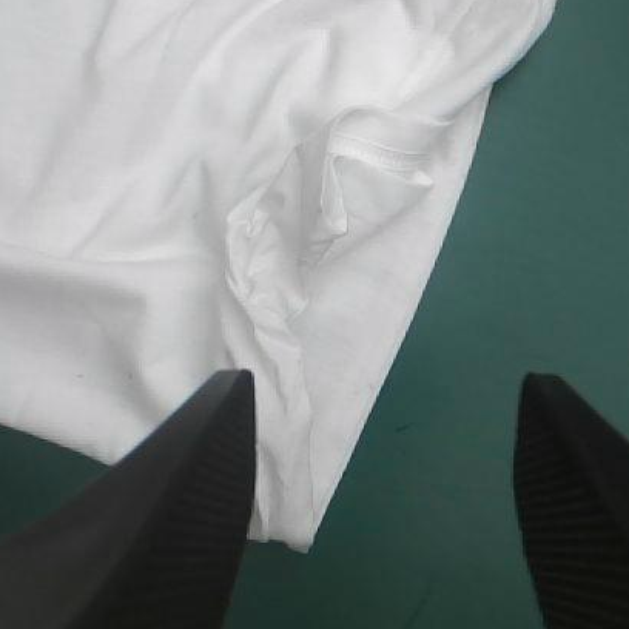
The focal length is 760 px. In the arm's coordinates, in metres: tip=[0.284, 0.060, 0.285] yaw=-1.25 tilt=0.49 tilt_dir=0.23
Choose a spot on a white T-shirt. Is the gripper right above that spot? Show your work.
White T-shirt: pixel (184, 116)
Spot straight below the gripper: (357, 364)
Gap right in the picture ≈ -0.075 m
Gap up in the picture ≈ 0.103 m
Picture right, in the arm's axes = (cos(yaw), sin(yaw)) = (cos(-1.25), sin(-1.25)) = (0.315, -0.949)
Picture up, in the arm's axes = (-sin(yaw), cos(yaw)) = (0.949, 0.315)
Move = gap right * picture right + gap up * picture up = -0.075 * (0.315, -0.949) + 0.103 * (0.949, 0.315) = (0.074, 0.104) m
New position = tip + move = (0.284, 0.060) + (0.074, 0.104) = (0.358, 0.164) m
Length of the move = sqrt(0.074^2 + 0.104^2) = 0.128 m
Lined up (within 0.02 m)? 0.128 >= 0.02, so no
